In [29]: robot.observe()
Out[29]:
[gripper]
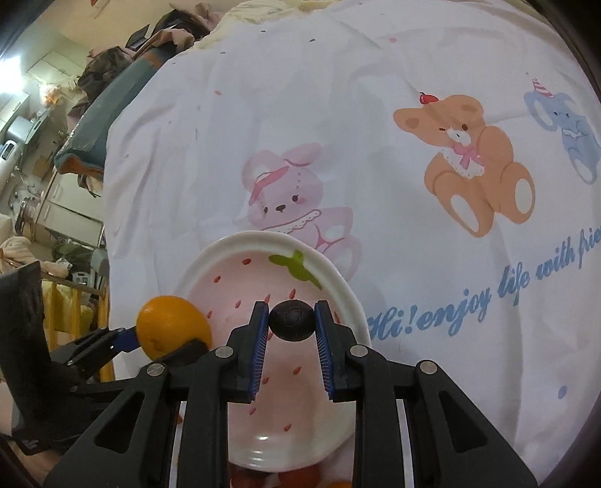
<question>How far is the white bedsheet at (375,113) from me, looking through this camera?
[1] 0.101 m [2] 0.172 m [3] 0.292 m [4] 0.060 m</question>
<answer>[2]</answer>
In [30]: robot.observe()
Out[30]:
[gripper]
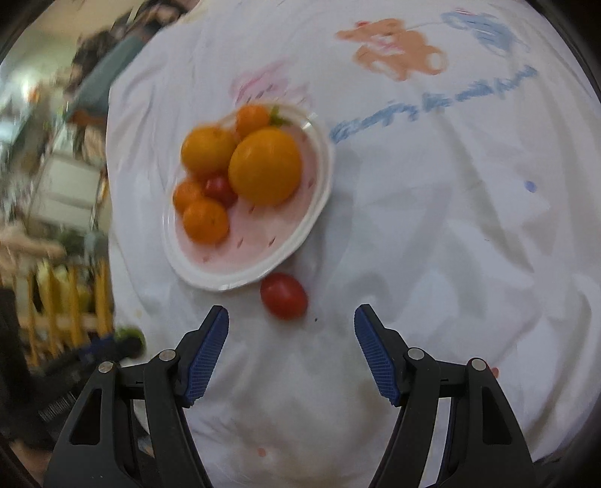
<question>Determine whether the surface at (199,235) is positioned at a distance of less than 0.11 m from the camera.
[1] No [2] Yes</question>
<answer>[1]</answer>
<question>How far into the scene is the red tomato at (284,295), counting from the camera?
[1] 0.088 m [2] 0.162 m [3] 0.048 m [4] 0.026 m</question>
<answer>[2]</answer>
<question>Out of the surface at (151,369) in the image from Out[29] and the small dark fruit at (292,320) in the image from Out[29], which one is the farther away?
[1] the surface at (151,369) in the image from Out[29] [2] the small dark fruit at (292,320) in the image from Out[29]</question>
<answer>[2]</answer>
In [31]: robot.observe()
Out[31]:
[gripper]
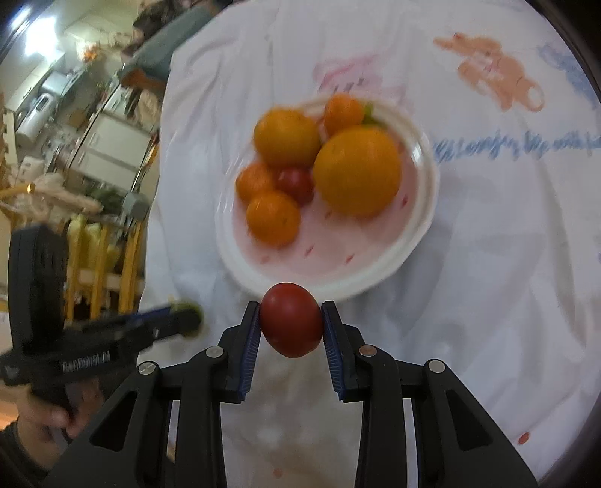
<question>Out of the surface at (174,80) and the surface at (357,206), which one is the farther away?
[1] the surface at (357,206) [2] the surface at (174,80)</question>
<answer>[2]</answer>
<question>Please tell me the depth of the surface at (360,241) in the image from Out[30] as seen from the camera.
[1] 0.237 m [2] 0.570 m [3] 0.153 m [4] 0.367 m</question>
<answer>[3]</answer>
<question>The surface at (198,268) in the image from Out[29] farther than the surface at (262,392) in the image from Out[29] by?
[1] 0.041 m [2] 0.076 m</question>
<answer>[1]</answer>
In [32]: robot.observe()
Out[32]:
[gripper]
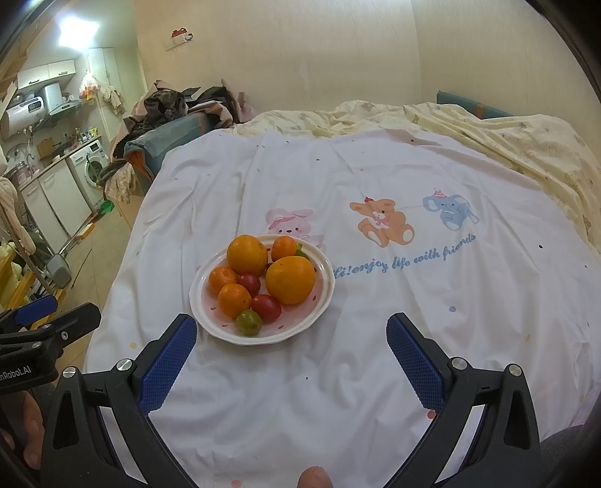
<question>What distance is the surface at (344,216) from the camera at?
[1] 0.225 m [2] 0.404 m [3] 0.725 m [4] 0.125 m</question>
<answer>[2]</answer>
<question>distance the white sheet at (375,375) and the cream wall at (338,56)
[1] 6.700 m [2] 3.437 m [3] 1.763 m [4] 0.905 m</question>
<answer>[3]</answer>
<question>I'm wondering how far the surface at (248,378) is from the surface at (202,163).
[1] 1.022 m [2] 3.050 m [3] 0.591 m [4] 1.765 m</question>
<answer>[3]</answer>
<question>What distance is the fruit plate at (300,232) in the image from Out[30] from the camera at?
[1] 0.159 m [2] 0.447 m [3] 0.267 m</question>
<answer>[1]</answer>
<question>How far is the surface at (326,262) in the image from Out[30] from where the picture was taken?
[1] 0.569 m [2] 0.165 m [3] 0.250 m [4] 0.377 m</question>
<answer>[2]</answer>
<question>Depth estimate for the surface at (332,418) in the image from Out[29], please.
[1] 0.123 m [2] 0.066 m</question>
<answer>[1]</answer>
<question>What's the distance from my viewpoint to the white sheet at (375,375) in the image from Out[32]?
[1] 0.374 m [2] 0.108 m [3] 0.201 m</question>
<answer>[3]</answer>
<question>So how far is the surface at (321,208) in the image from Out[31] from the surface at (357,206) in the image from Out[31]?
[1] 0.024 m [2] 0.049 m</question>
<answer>[2]</answer>
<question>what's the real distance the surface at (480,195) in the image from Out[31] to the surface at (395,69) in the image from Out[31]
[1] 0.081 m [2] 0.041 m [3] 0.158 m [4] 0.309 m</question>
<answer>[3]</answer>
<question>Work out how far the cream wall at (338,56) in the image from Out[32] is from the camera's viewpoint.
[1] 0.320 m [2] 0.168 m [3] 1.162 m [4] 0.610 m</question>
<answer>[3]</answer>
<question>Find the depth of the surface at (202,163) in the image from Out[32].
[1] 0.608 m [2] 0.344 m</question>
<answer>[1]</answer>
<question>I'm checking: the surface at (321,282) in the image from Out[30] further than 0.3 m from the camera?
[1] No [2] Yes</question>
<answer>[1]</answer>
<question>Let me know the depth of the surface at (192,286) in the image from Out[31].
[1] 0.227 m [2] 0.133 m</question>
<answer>[1]</answer>
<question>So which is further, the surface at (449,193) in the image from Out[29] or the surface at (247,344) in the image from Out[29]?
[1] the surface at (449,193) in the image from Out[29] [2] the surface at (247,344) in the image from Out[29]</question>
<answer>[1]</answer>
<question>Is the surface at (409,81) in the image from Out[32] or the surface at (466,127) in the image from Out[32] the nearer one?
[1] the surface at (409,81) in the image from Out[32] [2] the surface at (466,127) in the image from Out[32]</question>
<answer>[2]</answer>
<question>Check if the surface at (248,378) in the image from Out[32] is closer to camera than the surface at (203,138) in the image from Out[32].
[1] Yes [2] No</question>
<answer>[1]</answer>
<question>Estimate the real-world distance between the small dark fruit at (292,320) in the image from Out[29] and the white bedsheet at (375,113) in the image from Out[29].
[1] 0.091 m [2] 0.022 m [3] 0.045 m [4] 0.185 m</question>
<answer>[4]</answer>
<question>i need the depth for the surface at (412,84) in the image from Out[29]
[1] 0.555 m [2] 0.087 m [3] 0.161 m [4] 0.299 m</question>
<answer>[3]</answer>
